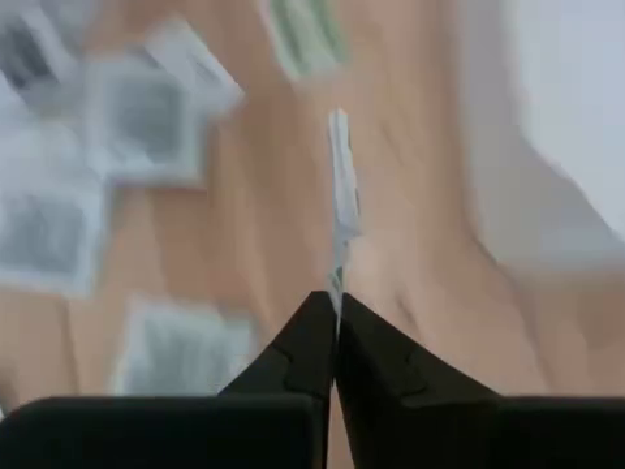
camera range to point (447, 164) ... 21 cm
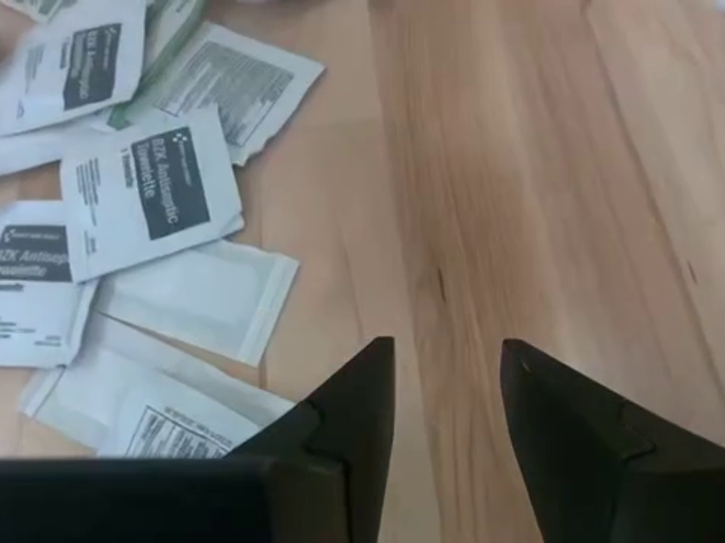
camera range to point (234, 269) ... 15 cm
